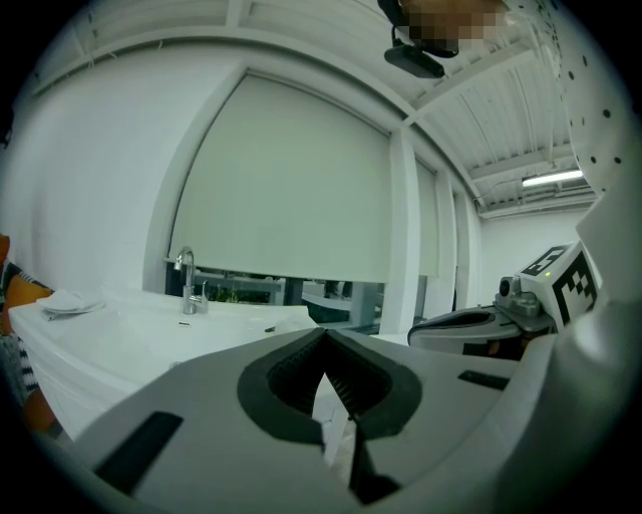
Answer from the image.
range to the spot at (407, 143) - 125.1 cm
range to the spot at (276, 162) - 84.1 cm
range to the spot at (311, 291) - 163.0 cm
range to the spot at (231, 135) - 71.5 cm
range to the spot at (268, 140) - 81.6 cm
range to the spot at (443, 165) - 156.8 cm
